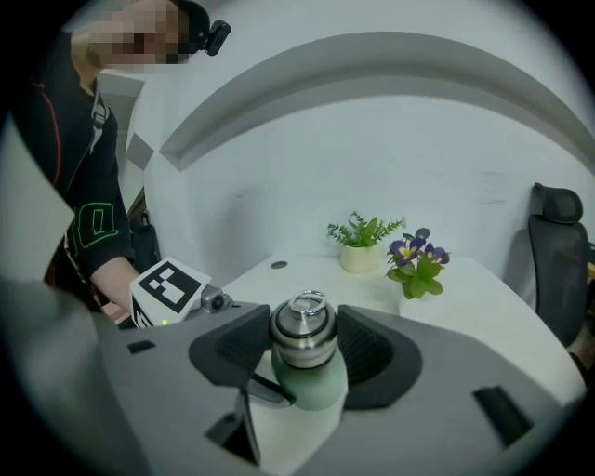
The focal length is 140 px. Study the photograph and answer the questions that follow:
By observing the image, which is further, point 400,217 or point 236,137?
point 236,137

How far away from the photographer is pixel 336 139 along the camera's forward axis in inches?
16.66

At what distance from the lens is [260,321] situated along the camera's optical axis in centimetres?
9.6

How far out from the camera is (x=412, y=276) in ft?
0.581

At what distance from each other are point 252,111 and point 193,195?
615 millimetres

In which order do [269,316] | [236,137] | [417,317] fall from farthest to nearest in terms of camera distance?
[236,137] > [417,317] > [269,316]

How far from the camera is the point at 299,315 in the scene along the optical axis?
100 millimetres

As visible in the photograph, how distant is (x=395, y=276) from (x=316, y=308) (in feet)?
0.552

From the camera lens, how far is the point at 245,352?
74mm

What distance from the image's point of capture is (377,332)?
0.061 metres

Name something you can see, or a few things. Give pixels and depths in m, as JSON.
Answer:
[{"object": "lid", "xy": [302, 328], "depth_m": 0.097}]

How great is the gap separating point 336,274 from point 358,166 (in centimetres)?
36.3

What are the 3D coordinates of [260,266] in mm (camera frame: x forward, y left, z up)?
(532, 154, -120)

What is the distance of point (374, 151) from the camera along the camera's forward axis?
39.2cm

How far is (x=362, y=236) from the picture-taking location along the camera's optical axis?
0.404 metres

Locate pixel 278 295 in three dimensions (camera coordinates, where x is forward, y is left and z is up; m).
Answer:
(0.349, 0.057, -0.156)

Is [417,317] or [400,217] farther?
[400,217]

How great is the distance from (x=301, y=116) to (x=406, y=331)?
0.629m
